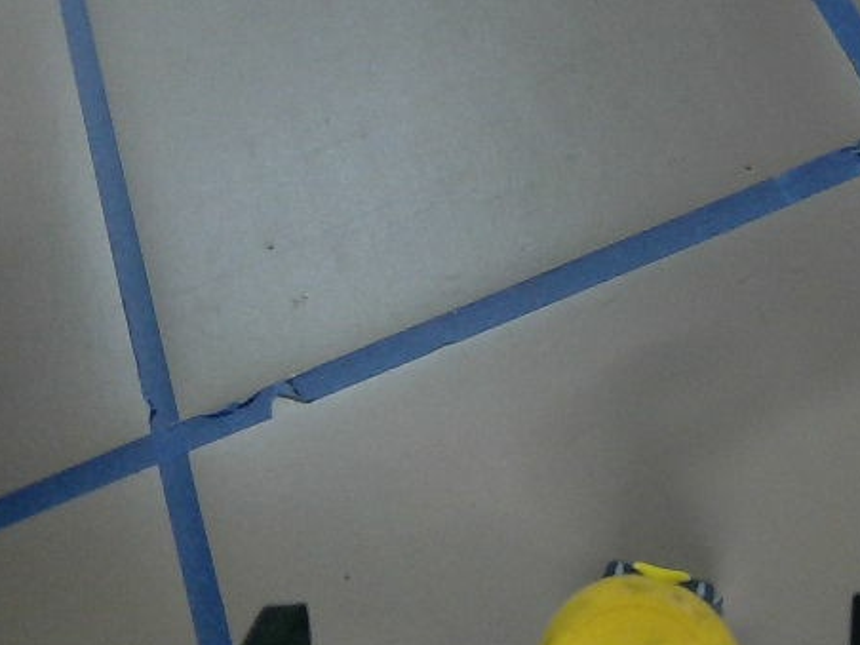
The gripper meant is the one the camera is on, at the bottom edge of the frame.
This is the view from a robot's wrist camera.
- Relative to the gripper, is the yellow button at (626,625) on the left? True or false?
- False.
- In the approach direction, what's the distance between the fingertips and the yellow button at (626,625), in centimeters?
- 5 cm.
